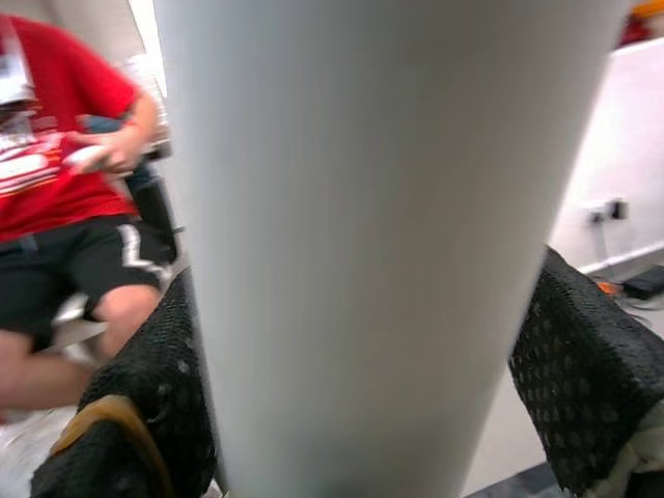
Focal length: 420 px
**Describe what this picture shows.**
A large, smooth, pale grey object fills the middle of the view between two black textured gripper fingers, with a seated person in red and black clothing on the left and a white wall on the right.

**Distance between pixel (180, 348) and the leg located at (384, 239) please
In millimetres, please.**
They're about 37 mm apart.

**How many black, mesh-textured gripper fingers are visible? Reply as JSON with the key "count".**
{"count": 2}

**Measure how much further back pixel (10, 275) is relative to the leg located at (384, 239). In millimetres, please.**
Pixel (10, 275) is 833 mm farther back.

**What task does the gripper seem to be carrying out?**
Holding a pale grey, smooth object

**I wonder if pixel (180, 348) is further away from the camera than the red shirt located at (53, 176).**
No

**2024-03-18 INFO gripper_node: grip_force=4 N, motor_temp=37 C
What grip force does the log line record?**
The log line records a grip force of 4 N.

